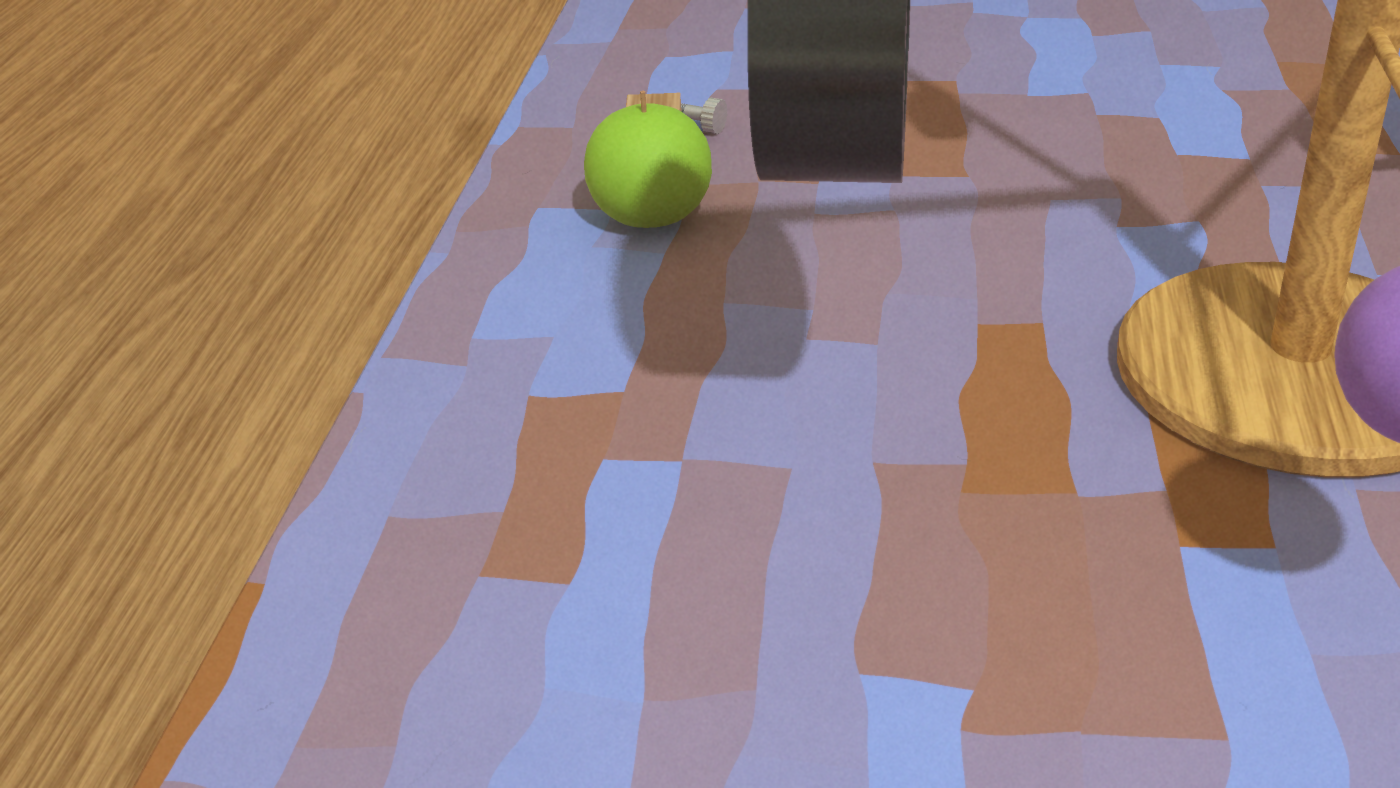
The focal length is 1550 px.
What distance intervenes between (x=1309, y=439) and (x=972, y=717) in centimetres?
18.8

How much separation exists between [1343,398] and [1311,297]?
4.1 centimetres

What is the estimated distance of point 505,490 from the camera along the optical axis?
60.1 cm

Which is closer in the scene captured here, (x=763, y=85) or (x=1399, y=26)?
(x=763, y=85)

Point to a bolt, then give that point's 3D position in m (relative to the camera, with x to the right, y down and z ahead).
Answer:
(708,114), at (0.005, -0.152, 0.842)

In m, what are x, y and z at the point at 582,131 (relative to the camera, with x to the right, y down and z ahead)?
(-0.066, -0.147, 0.864)

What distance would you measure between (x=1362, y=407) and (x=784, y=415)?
24.0cm

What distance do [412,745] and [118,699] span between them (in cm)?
109.8

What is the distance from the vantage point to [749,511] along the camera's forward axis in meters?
0.58

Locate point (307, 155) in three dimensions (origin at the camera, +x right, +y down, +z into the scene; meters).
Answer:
(-0.617, -0.375, 2.435)

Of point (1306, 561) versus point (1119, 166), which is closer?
point (1306, 561)

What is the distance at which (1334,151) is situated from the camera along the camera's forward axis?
57.2 cm

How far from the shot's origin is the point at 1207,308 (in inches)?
25.95

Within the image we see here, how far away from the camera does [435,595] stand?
0.55 meters

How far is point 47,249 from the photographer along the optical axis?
2220 mm

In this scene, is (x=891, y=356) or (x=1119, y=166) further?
(x=1119, y=166)

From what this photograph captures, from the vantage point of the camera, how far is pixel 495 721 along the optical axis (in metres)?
0.50

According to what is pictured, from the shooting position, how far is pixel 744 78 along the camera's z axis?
0.91 metres
